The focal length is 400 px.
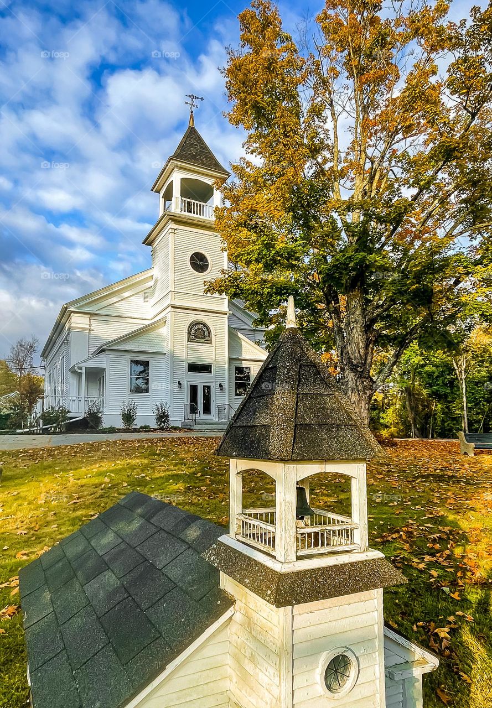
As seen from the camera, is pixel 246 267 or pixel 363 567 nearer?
pixel 363 567

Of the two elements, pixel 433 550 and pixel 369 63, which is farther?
pixel 369 63

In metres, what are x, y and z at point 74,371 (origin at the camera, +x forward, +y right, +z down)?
(24.70, -10.58, 1.11)

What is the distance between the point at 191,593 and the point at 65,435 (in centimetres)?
1778

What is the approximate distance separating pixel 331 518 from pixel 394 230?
452 inches

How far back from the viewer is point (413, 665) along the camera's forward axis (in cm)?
308

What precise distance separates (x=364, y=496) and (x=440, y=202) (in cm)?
1266

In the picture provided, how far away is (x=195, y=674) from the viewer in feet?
8.44

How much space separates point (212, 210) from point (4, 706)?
24.8 m

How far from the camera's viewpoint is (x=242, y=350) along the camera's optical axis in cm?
2603

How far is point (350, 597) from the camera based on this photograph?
2.54 m

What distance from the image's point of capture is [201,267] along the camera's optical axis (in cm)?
2433

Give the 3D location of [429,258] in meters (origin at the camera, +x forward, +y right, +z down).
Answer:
(11.09, 5.10, -2.67)

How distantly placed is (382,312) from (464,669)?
392 inches

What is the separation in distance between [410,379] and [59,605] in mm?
22905

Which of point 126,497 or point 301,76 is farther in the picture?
point 301,76

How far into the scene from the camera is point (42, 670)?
2.79 m

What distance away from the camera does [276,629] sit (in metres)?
2.34

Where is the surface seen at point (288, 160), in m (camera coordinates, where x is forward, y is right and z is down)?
(12.26, 1.29, -5.95)

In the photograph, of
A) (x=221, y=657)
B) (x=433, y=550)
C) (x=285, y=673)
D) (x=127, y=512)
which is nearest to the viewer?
(x=285, y=673)

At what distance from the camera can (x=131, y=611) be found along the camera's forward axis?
2.92 m

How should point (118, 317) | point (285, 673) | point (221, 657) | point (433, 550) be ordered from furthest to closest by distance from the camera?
point (118, 317)
point (433, 550)
point (221, 657)
point (285, 673)

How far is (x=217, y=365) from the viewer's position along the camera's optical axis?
24.0 m
